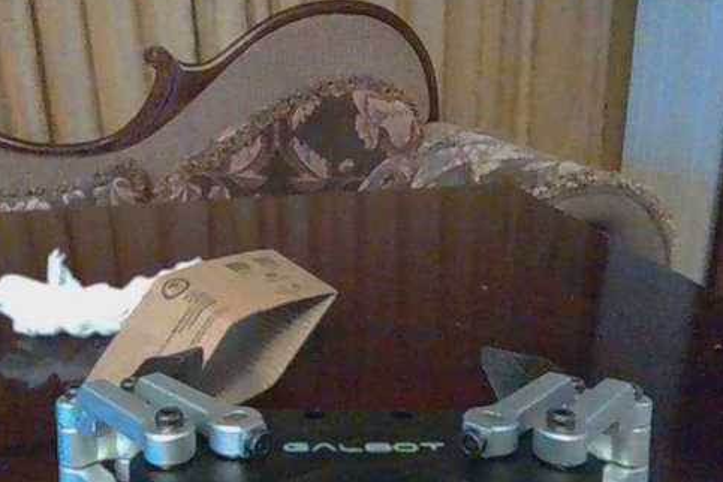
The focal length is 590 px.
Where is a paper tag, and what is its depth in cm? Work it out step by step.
Pixel: (247, 309)
Endpoints: (150, 290), (276, 379)
Span in pixels = sqrt((276 - 150)^2 + (379 - 290)^2) = 154 px
Actual span: about 6.9 cm
Distance from the camera = focal length * actual span / span in pixels = 590 * 6.9 / 154 = 26.4 cm
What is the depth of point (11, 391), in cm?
26.2
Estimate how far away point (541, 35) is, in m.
2.274
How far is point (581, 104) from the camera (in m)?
2.366
